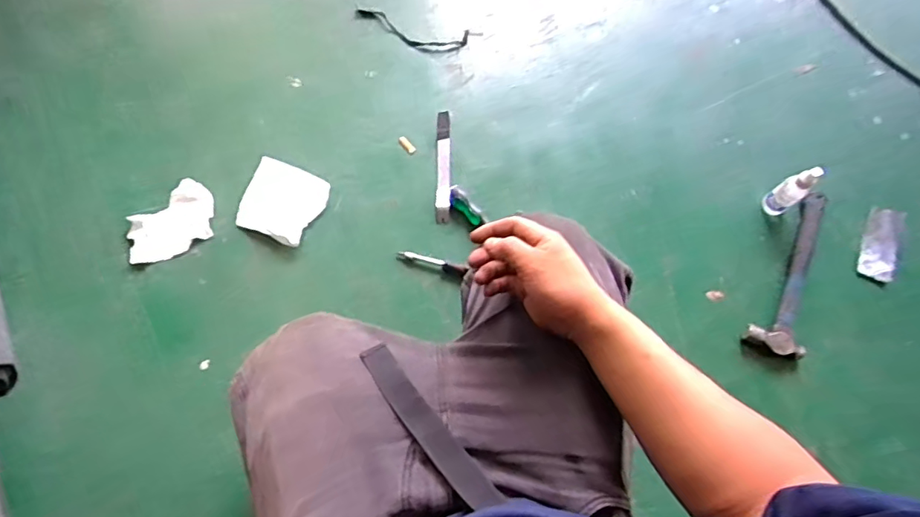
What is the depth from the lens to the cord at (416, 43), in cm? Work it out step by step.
Edges: (356, 16), (468, 41)
Physical size parallel to the image plane ≈ 23.9 cm
Size in the image = √((468 - 356)² + (41 - 16)²) = 115 px
Focal length ≈ 540 px
Distance = focal length · physical size / size in the image = 540 · 23.9 / 115 = 112.2 cm
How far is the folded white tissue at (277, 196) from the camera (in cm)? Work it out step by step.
Edges: (249, 182), (323, 211)
Physical size parallel to the image plane ≈ 14.5 cm
Size in the image = √((323 - 249)² + (211 - 182)²) = 79 px
Distance = focal length · physical size / size in the image = 540 · 14.5 / 79 = 99.1 cm
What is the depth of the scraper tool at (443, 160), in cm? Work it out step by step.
Edges: (444, 111), (442, 223)
Physical size parallel to the image plane ≈ 21.4 cm
Size in the image = √((444 - 442)² + (223 - 111)²) = 112 px
Distance = focal length · physical size / size in the image = 540 · 21.4 / 112 = 103.2 cm
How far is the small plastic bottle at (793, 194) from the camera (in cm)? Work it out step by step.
Edges: (764, 212), (821, 167)
Physical size parallel to the image plane ≈ 13.3 cm
Size in the image = √((821 - 764)² + (212 - 167)²) = 73 px
Distance = focal length · physical size / size in the image = 540 · 13.3 / 73 = 98.4 cm
